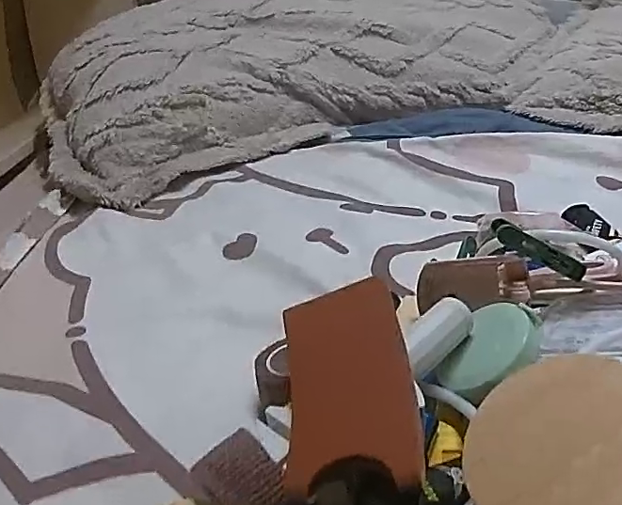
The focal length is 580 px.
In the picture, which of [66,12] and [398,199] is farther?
[66,12]

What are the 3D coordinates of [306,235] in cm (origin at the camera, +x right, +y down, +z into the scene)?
(-0.3, -1.2, 39.5)

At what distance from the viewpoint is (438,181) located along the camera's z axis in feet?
1.469

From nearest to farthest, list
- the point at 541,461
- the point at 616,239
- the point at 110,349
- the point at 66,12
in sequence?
the point at 541,461 → the point at 110,349 → the point at 616,239 → the point at 66,12

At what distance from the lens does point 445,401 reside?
228mm

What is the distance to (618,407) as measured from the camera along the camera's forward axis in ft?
0.481

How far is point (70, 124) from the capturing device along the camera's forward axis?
0.536 meters

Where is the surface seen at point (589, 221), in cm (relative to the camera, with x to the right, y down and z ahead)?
(18.3, -2.6, 35.5)

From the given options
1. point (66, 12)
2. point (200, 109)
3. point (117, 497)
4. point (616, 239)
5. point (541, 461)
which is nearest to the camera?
point (541, 461)

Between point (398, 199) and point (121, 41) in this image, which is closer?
point (398, 199)

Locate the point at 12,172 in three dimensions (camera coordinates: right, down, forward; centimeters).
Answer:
(-39.5, -12.2, 68.7)

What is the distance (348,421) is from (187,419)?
9.9cm

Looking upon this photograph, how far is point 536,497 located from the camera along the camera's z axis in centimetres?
14.1

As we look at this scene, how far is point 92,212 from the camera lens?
449mm

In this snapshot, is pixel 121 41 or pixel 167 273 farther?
pixel 121 41

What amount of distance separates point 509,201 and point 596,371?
0.266 m

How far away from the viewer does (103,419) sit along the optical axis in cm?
25.4

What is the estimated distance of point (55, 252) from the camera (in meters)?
0.399

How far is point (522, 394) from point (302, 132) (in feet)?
1.427

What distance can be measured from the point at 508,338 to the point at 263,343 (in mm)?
128

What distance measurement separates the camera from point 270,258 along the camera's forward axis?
0.369 m

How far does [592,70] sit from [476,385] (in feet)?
1.511

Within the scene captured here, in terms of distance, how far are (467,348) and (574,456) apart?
0.322 feet
